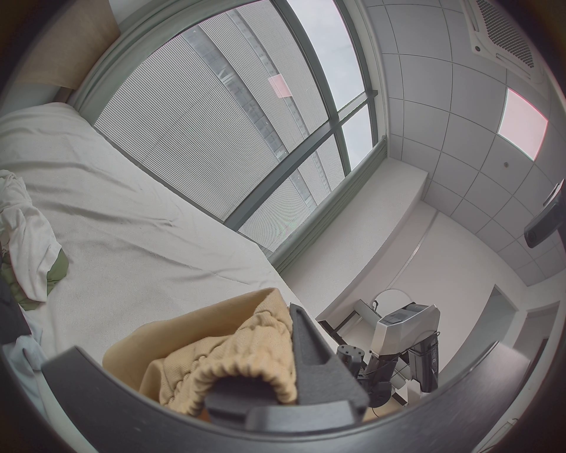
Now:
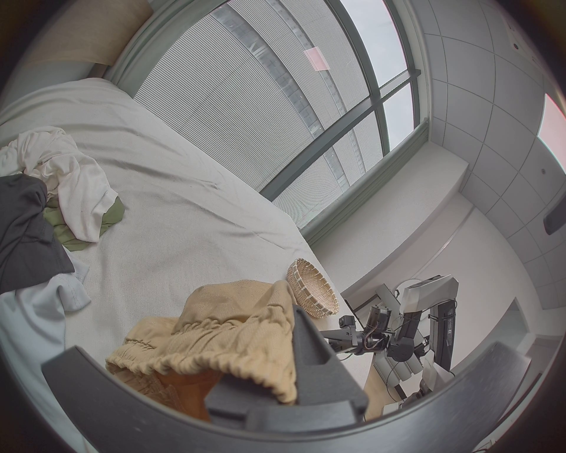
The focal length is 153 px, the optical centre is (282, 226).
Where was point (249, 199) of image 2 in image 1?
[210, 233]
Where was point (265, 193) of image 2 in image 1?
[230, 222]
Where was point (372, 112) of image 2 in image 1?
[332, 135]
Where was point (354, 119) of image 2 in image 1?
[316, 142]
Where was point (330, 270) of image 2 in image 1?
[303, 295]
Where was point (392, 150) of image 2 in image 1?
[353, 170]
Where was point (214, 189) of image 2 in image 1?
[168, 228]
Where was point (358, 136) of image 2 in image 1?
[321, 158]
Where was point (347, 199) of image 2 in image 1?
[313, 222]
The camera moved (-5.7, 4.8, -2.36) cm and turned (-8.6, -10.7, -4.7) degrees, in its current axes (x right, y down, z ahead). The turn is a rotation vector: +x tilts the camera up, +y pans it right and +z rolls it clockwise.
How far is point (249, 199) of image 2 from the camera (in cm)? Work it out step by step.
Match in image 1: (210, 233)
Lens distortion: small
Corrected for the turn = (210, 233) rotated by (8.6, 10.7, 4.7) degrees = (243, 206)
Parallax in y = 206 - 199 = 7 px, too small to triangulate
Depth by eye ≈ 95.7 cm
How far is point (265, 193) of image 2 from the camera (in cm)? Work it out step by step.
Match in image 1: (230, 222)
Lens distortion: small
Corrected for the turn = (230, 222) rotated by (8.6, 10.7, 4.7) degrees = (261, 196)
Parallax in x = 261 - 265 = -4 px, too small to triangulate
Depth by eye ≈ 147.0 cm
